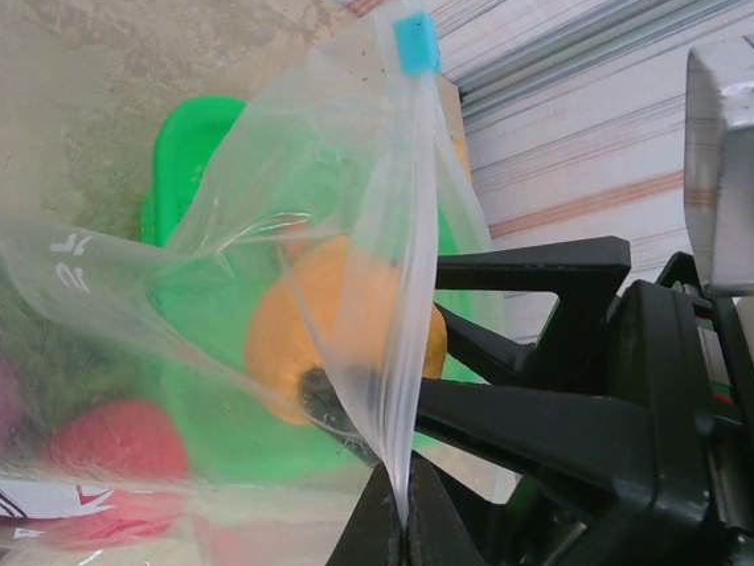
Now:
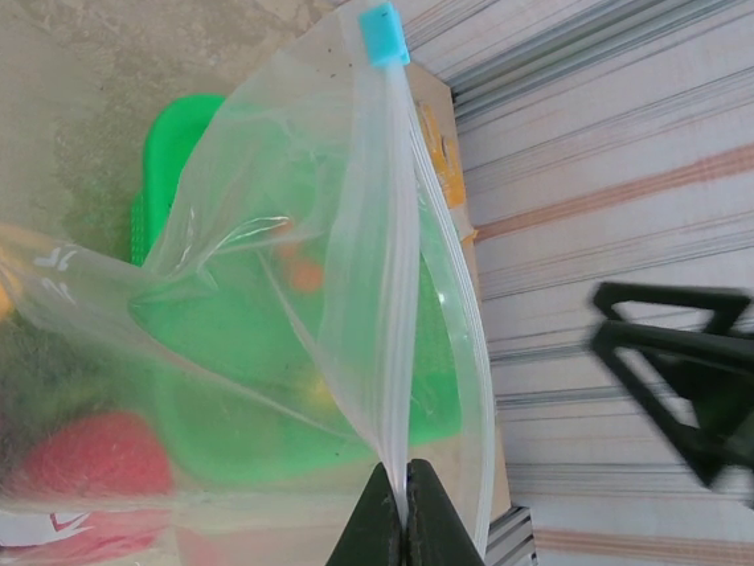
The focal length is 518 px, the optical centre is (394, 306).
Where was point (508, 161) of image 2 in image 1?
[516, 161]
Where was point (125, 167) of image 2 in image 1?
[134, 168]
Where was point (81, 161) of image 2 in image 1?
[91, 163]
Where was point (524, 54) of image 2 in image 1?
[532, 53]
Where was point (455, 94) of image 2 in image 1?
[463, 94]
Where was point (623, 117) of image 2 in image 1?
[632, 115]
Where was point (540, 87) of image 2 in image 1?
[548, 87]
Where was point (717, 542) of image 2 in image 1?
hidden
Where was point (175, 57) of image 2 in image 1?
[184, 58]
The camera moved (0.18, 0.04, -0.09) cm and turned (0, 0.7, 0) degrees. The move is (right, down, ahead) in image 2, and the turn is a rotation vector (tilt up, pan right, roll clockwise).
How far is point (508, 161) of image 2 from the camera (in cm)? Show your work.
Same point in image 1: (516, 161)
Lens distortion: small
Corrected for the turn = (516, 161) rotated by (0, -0.7, 0) degrees = (509, 161)
Disparity in x = 509 - 508 = 1 px, too small to triangulate
Depth ≈ 88.7 cm
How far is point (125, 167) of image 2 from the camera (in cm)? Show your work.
Same point in image 1: (134, 168)
Lens distortion: small
Corrected for the turn = (134, 168) rotated by (0, -0.7, 0) degrees = (126, 167)
Disparity in x = 126 - 125 = 1 px, too small to triangulate
Depth ≈ 39.5 cm
